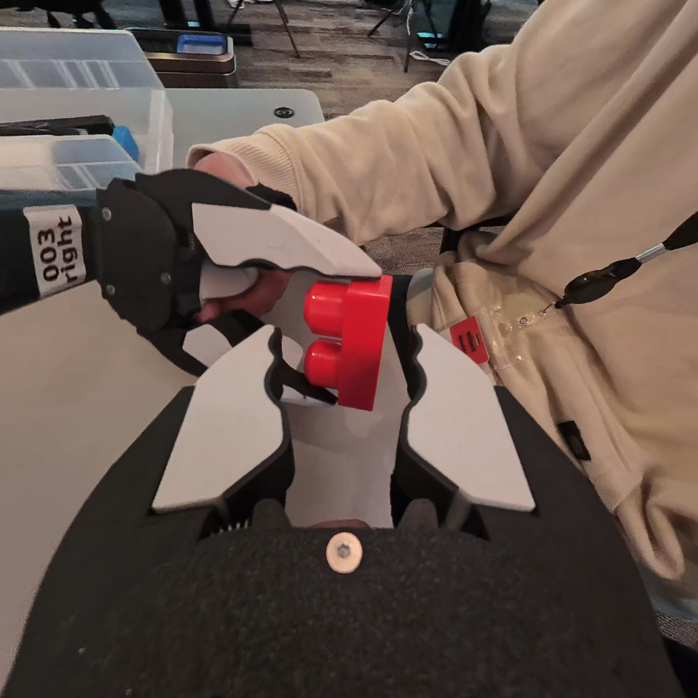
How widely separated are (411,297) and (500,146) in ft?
0.62

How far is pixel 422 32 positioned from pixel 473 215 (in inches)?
119.96

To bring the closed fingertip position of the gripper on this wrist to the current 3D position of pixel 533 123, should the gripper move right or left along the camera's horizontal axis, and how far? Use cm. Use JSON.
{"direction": "right", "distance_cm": 17.2}

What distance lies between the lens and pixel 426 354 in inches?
4.11

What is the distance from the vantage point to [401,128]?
267mm

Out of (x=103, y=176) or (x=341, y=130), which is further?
(x=103, y=176)

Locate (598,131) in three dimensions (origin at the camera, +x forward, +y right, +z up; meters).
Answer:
(0.230, 0.196, 0.171)

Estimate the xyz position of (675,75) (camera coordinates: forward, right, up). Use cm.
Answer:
(19.9, 22.2, 18.6)

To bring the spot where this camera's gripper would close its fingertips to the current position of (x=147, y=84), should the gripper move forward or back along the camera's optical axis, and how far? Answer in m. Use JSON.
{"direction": "forward", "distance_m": 0.239}

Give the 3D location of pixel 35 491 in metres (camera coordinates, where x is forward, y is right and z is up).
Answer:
(0.219, -0.235, -0.107)

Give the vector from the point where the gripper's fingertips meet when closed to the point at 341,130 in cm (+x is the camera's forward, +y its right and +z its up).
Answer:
(11.1, -0.5, 18.0)

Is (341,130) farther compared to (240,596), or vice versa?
(341,130)

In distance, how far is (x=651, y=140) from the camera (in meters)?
0.20

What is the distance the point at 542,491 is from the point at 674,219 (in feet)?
0.88

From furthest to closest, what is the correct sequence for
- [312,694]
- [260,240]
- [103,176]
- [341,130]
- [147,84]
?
[147,84] → [103,176] → [341,130] → [260,240] → [312,694]

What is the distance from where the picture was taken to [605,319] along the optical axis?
9.99 inches

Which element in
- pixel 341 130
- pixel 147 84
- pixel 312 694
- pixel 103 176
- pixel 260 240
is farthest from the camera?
pixel 147 84

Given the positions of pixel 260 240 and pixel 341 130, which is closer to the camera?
pixel 260 240

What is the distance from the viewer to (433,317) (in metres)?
0.36

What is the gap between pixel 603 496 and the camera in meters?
0.24

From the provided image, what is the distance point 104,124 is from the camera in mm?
386

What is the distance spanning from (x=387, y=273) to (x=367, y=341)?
114.5cm

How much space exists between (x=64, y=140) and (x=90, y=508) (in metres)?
0.34

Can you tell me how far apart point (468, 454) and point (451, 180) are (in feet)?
1.04

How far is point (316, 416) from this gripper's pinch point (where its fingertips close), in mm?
142

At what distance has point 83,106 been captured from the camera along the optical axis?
1.250 ft

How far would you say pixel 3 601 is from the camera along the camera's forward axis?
0.19 m
